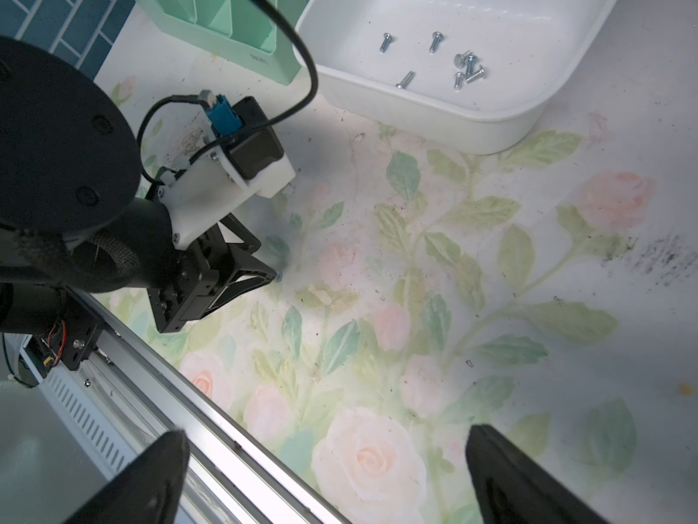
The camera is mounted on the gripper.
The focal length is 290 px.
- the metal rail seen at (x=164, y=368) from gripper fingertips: 31.4 centimeters.
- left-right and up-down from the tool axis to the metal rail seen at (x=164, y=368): Left 18.2 centimeters, down 16.3 centimeters.
